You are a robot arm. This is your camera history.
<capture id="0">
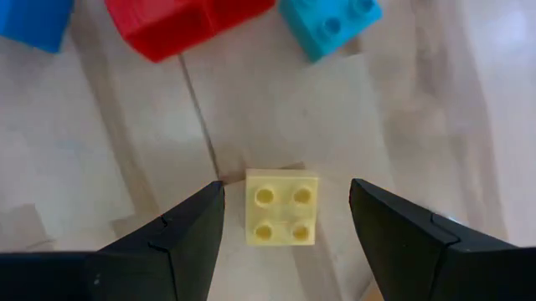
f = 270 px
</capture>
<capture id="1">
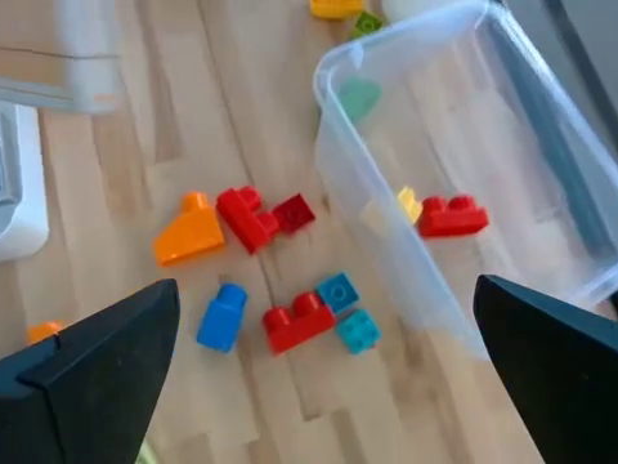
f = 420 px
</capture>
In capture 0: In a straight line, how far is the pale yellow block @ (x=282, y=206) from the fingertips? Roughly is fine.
Looks like 16 millimetres.
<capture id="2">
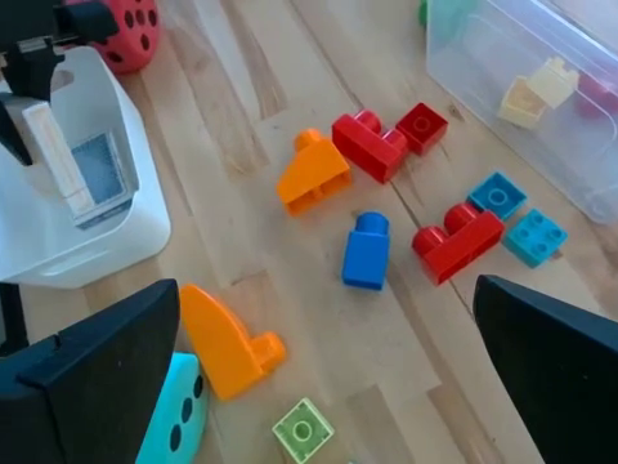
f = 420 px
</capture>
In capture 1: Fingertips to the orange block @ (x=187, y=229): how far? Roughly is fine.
302 millimetres.
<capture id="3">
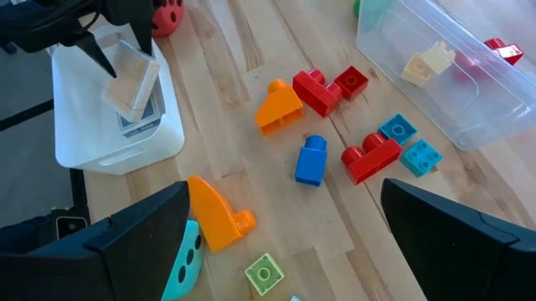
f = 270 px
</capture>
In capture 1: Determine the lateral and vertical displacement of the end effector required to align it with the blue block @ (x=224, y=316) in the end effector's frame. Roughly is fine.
The move is 76 millimetres left and 147 millimetres down.
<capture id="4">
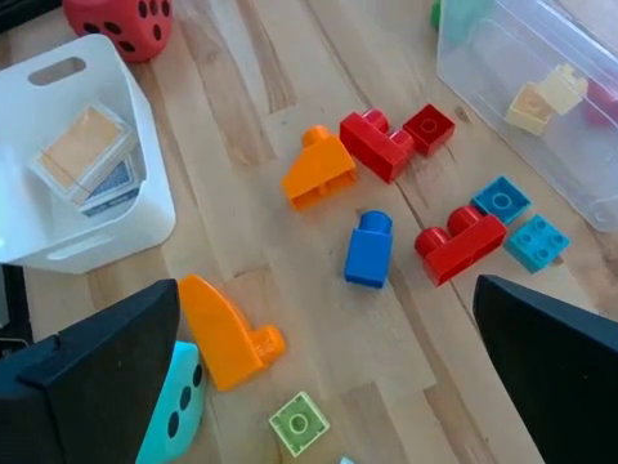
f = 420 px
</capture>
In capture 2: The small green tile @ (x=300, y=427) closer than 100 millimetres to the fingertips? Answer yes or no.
no
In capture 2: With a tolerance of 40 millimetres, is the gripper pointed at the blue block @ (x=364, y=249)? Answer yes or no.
no
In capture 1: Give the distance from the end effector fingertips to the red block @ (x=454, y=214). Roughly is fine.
Something like 350 millimetres.
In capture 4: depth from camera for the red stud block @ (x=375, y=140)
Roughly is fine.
The red stud block @ (x=375, y=140) sits about 356 millimetres away.
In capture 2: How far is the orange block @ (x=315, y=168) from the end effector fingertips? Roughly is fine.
roughly 256 millimetres
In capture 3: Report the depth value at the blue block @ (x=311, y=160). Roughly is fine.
Depth: 325 millimetres.
